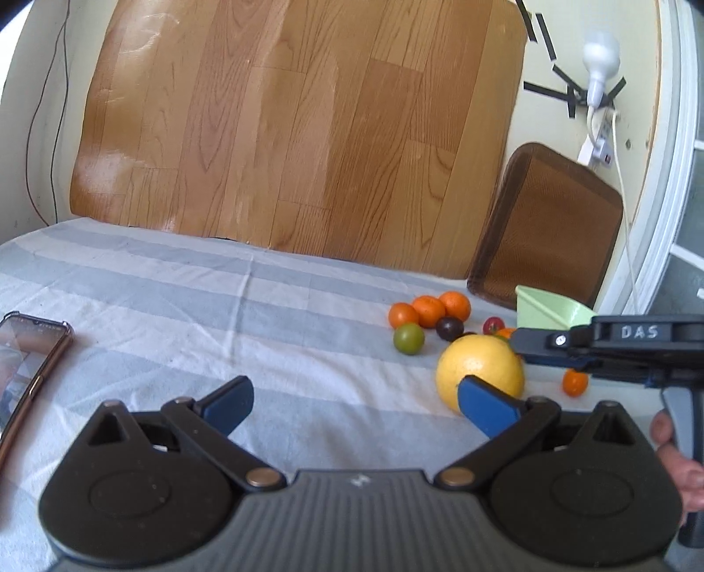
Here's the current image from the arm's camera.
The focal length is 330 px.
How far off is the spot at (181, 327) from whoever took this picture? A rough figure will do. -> around 23 cm
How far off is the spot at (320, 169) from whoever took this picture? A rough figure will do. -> around 48 cm
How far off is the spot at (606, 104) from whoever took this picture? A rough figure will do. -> around 42 cm
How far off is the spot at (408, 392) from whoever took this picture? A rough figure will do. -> around 24 cm
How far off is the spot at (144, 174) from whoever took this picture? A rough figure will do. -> around 43 cm
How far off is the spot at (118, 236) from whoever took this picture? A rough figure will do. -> around 37 cm
